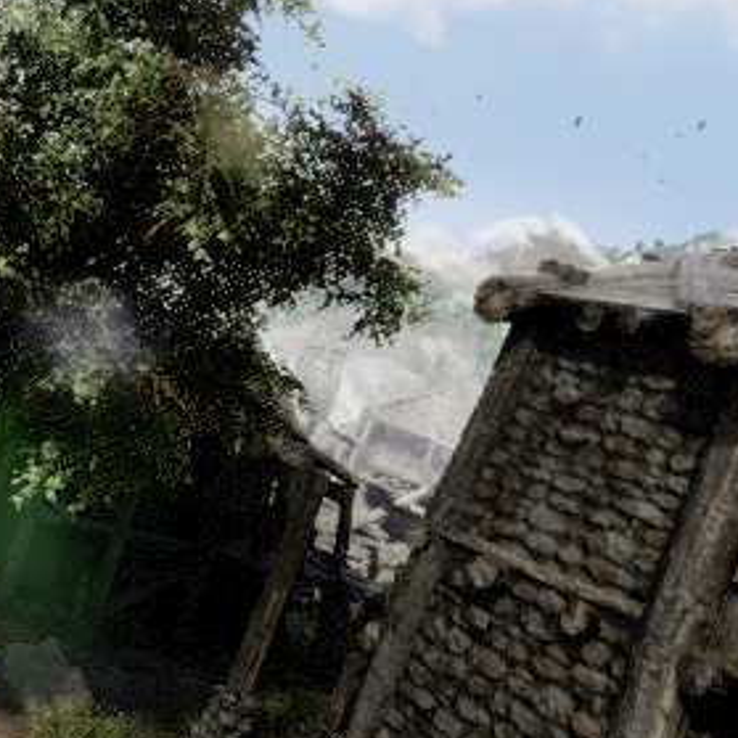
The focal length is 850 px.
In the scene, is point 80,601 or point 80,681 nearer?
point 80,681

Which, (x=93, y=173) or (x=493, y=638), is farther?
(x=93, y=173)

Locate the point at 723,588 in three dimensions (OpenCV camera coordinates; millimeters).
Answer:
(2885, 1757, 8628)

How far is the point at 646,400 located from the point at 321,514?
33949 mm

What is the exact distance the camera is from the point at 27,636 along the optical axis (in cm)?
1773

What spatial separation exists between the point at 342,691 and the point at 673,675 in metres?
5.86

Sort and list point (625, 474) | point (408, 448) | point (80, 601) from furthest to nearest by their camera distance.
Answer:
point (408, 448) → point (80, 601) → point (625, 474)

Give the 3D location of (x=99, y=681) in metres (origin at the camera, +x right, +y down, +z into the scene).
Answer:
(-5.31, 5.90, 16.80)

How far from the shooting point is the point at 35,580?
21.1m

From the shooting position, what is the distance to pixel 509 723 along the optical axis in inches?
367

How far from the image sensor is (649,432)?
372 inches

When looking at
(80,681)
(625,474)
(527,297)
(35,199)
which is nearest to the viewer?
(625,474)

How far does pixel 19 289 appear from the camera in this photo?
9.63m

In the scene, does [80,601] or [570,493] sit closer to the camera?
[570,493]

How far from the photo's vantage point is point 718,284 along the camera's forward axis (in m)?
10.3

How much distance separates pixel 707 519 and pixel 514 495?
2026 millimetres

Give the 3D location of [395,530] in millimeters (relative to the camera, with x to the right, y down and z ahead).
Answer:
(799, 7913, 47415)

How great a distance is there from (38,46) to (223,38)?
3037 mm

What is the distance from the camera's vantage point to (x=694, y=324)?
860cm

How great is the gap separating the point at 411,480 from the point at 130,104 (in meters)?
34.9

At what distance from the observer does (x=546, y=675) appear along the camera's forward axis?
923 centimetres

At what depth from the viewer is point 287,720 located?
18.8 m

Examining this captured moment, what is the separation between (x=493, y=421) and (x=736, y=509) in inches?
104
